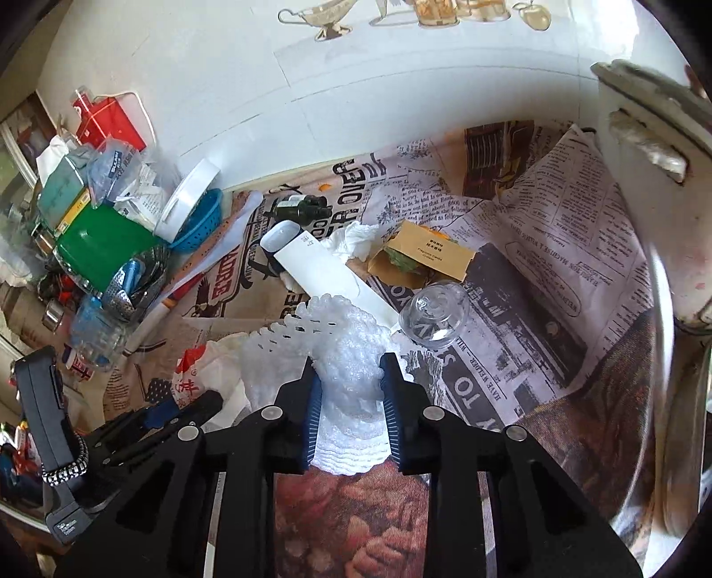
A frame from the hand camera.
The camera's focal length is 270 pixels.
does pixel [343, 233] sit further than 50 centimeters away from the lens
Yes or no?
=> no
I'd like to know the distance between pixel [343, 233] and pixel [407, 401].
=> I get 22.5 centimeters.
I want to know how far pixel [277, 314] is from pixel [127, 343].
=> About 27.6 centimeters, straight-line.
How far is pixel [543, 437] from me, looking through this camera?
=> About 14.6 centimeters.
